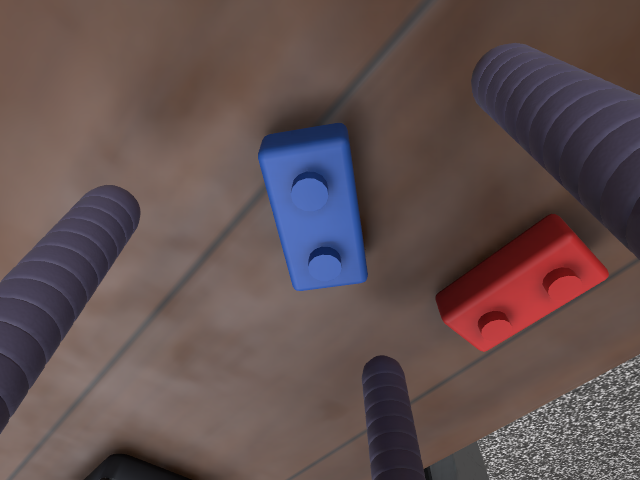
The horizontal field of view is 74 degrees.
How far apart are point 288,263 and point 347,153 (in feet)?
0.158

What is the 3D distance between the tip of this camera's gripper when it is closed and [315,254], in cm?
1.4

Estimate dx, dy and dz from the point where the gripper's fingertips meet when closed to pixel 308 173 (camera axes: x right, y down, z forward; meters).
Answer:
(-0.007, -0.019, -0.004)

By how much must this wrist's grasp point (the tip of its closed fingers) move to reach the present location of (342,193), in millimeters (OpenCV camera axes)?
(5, -13, 1)

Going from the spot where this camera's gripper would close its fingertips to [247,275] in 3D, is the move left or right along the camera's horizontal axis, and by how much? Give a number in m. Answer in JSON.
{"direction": "left", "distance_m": 0.034}

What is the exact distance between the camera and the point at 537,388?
228 mm

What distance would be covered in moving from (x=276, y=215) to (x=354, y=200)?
0.090 ft

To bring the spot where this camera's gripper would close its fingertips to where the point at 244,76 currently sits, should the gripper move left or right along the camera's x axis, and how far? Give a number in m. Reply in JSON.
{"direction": "left", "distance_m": 0.027}

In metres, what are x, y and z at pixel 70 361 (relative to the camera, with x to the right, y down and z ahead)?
(-0.126, 0.062, 0.216)

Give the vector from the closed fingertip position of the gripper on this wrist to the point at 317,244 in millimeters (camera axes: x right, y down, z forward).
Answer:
(-4, 4, 13)

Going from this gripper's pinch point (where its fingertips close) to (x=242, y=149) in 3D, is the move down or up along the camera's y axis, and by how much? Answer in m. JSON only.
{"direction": "up", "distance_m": 0.030}

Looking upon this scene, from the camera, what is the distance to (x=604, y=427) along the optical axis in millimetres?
1510

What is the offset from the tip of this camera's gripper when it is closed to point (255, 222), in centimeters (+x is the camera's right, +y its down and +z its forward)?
(-2.9, -0.4, 2.9)

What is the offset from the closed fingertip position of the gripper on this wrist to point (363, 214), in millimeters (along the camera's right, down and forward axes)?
(14, -8, 27)

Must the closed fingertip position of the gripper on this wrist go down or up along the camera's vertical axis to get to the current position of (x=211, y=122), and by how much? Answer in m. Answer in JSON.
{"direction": "up", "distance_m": 0.038}

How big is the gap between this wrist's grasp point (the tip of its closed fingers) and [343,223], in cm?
1.0

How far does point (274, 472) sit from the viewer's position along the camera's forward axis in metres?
0.276

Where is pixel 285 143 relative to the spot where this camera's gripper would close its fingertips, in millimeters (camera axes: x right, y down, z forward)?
(-14, -28, -4)

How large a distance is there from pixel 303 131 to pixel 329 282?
57mm

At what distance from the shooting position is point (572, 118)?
2.62 inches
